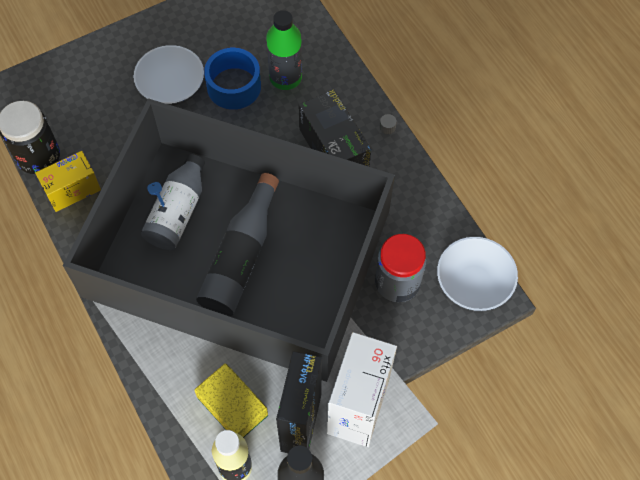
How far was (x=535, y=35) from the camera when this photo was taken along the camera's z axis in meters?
2.474

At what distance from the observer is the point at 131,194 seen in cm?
155.2

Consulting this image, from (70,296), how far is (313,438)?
94.4 cm

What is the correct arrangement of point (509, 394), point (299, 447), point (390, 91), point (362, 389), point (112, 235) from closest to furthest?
point (299, 447) < point (362, 389) < point (112, 235) < point (509, 394) < point (390, 91)

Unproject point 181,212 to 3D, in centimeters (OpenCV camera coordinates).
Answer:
(-21.3, -4.2, 150.5)

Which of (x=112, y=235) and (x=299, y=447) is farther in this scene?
(x=112, y=235)

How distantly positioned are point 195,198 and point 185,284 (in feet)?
0.445

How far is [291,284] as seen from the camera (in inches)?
59.38

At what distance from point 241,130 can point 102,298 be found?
1.076 ft

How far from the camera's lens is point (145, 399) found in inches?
56.41

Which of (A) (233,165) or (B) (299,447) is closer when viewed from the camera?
(B) (299,447)

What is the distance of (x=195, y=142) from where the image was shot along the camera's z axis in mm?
1571

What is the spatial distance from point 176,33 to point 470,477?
105.3 cm

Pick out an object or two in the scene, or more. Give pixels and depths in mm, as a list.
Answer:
- bowl (477, 273): 1517 mm
- bottle (176, 205): 1503 mm

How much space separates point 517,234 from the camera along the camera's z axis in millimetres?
2236

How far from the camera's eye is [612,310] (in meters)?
2.157

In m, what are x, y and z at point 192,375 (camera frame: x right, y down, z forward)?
(-0.189, 0.200, 1.449)

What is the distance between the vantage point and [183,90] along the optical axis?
165.8cm
